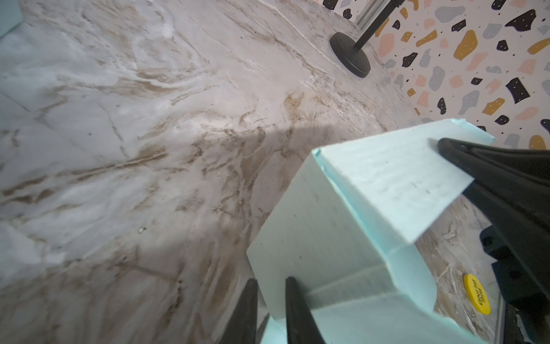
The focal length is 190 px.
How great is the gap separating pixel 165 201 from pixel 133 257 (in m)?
0.036

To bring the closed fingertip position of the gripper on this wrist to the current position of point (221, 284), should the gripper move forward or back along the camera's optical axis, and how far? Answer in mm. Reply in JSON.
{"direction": "forward", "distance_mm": 34}

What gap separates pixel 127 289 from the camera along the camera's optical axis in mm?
105

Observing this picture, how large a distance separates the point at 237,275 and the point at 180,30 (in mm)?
236

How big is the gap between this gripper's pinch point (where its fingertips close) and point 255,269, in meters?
0.046

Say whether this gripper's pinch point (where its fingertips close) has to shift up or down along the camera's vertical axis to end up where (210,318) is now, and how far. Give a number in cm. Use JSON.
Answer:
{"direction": "down", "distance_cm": 2.8}

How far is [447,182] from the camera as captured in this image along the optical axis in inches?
3.28

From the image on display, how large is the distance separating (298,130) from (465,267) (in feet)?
1.134

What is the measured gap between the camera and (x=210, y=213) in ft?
0.472

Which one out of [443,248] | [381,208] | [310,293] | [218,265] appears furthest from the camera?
[443,248]

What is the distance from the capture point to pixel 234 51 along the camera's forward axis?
24.0cm

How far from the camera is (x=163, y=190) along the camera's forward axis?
0.134 metres

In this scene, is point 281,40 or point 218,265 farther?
point 281,40

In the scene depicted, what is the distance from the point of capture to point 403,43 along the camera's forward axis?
2.010ft

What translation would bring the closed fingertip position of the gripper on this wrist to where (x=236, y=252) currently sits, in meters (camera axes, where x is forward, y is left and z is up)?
(0.048, 0.025, 0.002)

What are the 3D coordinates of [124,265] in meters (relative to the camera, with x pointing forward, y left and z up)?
(0.108, 0.082, -0.044)

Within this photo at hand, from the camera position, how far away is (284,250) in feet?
0.330

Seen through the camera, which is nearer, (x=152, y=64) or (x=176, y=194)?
(x=176, y=194)

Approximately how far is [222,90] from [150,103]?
0.236 ft

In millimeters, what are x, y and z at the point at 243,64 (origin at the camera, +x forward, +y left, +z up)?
(238, 35, 134)

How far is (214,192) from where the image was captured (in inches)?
5.99

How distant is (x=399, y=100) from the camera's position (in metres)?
0.519

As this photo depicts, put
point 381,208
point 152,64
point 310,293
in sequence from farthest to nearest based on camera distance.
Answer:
point 152,64, point 310,293, point 381,208

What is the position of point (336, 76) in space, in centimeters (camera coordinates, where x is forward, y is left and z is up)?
(36.6, -12.4, 18.4)

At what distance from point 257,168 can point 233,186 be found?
0.032 m

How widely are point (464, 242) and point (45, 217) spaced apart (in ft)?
1.762

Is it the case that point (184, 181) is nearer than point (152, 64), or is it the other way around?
point (184, 181)
